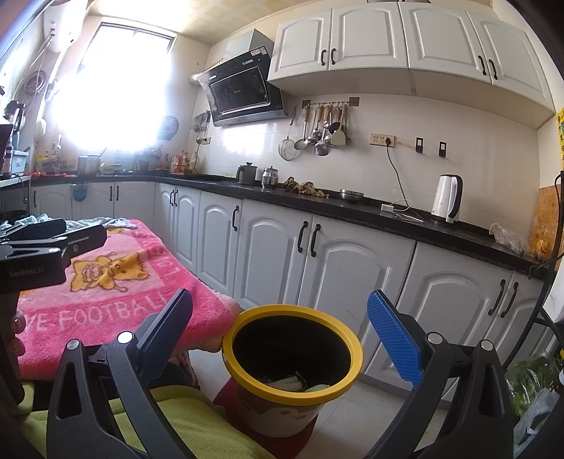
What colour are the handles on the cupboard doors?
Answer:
Black
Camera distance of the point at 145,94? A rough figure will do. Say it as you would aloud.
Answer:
One thousand seven hundred forty-four millimetres
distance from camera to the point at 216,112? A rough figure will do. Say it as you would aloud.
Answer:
One thousand eight hundred forty-six millimetres
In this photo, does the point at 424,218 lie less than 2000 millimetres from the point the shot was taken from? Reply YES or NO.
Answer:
YES
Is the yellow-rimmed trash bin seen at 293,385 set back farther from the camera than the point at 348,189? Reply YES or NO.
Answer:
NO
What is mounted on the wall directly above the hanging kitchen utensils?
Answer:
White wall cabinets
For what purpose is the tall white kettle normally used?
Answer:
Boiling water
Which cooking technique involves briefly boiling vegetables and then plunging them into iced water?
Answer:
Blanching
